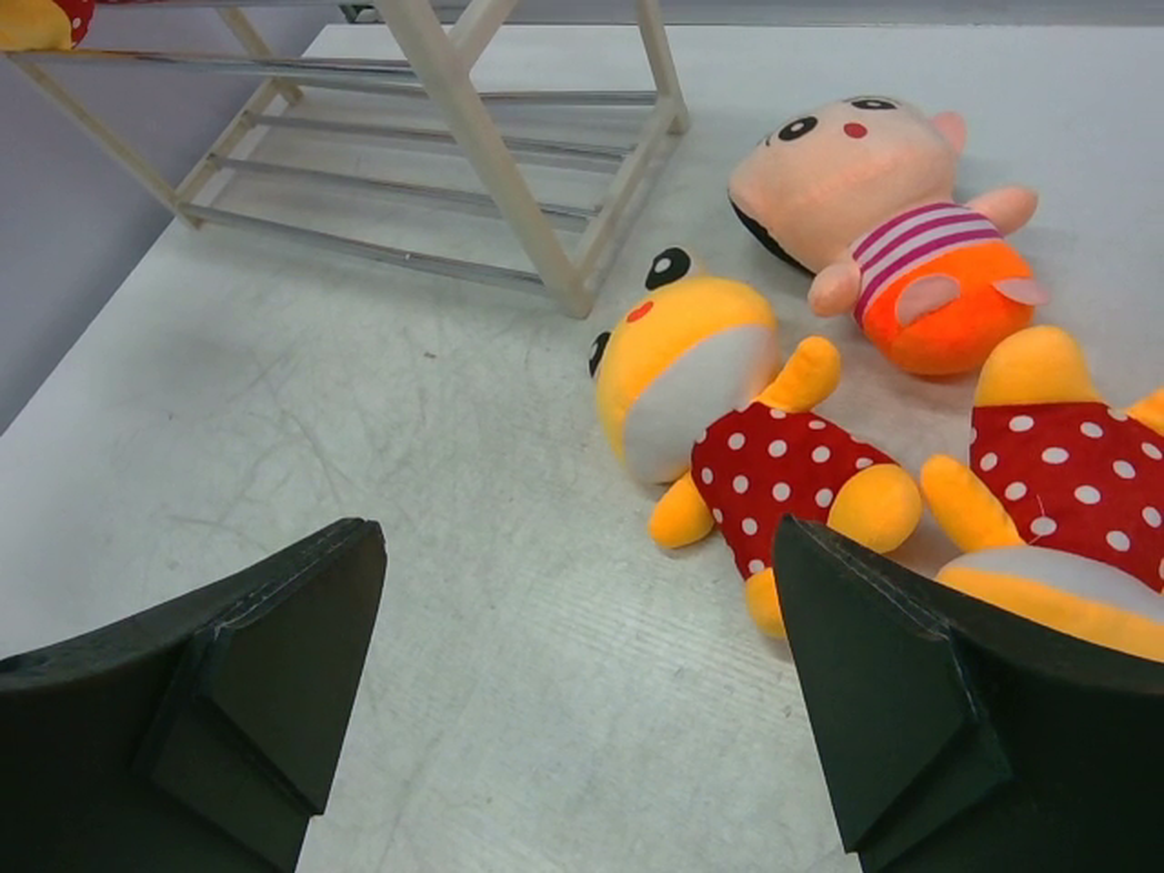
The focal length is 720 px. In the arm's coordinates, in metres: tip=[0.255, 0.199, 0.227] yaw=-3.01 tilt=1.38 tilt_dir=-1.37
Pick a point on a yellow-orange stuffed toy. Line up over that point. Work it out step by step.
Yellow-orange stuffed toy: at (1052, 513)
Spot straight below the gripper: (736, 694)
Offset right in the image: about 0.137 m
Offset up in the image: about 0.050 m
Image right, in the arm's axes = (cos(yaw), sin(yaw)) = (cos(-3.01), sin(-3.01)) = (-0.991, -0.131)
Image up, in the arm's axes = (-sin(yaw), cos(yaw)) = (0.131, -0.991)
Move = offset right * image right + offset up * image up = 0.137 * (-0.991, -0.131) + 0.050 * (0.131, -0.991) = (-0.129, -0.067) m
Target = tip + move = (0.255, 0.199) + (-0.129, -0.067) = (0.126, 0.132) m
Length of the move = sqrt((-0.129)^2 + (-0.067)^2) = 0.145 m
Already lined up (within 0.02 m)? 0.145 >= 0.02, so no
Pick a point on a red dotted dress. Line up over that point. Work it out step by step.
Red dotted dress: at (766, 464)
Spot straight below the gripper: (736, 694)
Offset right in the image: about 0.032 m
Offset up in the image: about 0.090 m
Image right, in the arm's axes = (cos(yaw), sin(yaw)) = (cos(-3.01), sin(-3.01)) = (-0.991, -0.131)
Image up, in the arm's axes = (-sin(yaw), cos(yaw)) = (0.131, -0.991)
Move = offset right * image right + offset up * image up = 0.032 * (-0.991, -0.131) + 0.090 * (0.131, -0.991) = (-0.020, -0.093) m
Target = tip + move = (0.255, 0.199) + (-0.020, -0.093) = (0.235, 0.106) m
Length of the move = sqrt((-0.020)^2 + (-0.093)^2) = 0.095 m
Already lined up (within 0.02 m)? 0.095 >= 0.02, so no
